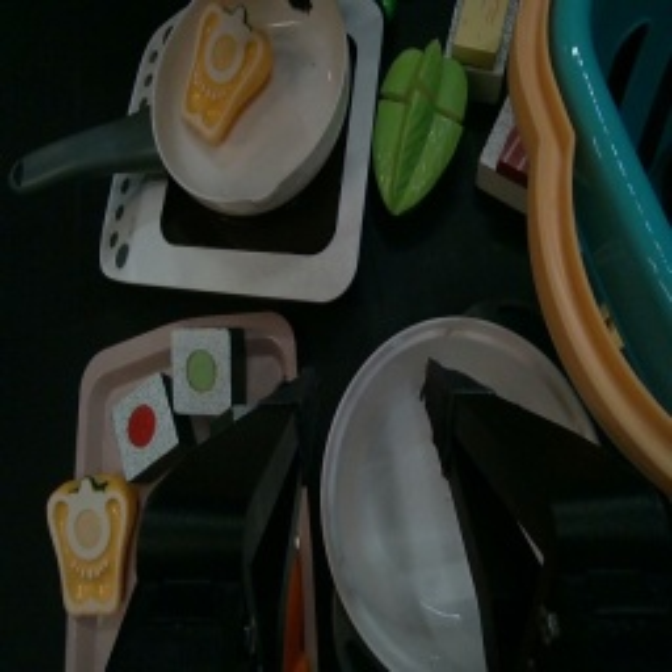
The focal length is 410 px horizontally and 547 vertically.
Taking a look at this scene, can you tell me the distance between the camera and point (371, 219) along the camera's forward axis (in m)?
0.236

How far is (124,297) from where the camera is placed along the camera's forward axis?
0.889 feet

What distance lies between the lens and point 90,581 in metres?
0.225

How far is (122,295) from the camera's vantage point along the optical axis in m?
0.272

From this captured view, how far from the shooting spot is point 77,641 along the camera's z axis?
9.04 inches

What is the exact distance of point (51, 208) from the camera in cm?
29.9

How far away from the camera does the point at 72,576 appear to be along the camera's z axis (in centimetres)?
22.6
